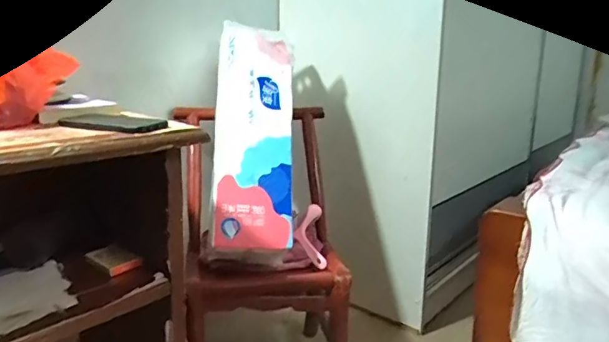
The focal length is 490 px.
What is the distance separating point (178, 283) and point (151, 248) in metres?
0.08

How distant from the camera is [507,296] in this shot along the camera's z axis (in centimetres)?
101.6

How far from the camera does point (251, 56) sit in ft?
3.88

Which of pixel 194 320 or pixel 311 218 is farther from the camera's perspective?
pixel 311 218

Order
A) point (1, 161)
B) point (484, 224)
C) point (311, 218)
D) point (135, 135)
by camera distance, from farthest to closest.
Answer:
point (311, 218) → point (484, 224) → point (135, 135) → point (1, 161)

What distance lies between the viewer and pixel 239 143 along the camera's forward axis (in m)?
1.11

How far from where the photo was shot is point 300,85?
1515mm

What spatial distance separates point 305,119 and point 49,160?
0.75 metres

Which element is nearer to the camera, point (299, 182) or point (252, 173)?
point (252, 173)

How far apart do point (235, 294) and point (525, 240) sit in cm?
63.6

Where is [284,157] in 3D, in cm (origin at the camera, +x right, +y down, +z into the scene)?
(-4.7, -3.1, 113.5)

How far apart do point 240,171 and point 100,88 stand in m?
0.42

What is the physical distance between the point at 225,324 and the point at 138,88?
665 millimetres

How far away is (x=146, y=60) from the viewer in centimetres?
120.3

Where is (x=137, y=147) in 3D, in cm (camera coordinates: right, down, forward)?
(-25.0, -3.5, 74.0)

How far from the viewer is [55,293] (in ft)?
2.66

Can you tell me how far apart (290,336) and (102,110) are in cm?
80.4

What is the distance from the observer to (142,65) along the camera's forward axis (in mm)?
1204

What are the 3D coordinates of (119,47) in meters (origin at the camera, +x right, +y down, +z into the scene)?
(-0.437, -0.292, 1.165)

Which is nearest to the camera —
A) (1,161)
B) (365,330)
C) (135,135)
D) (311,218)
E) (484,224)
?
(1,161)

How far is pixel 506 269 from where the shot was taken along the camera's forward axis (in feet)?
3.30

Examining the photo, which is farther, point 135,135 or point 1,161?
point 135,135

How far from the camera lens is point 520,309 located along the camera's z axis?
100.0 centimetres
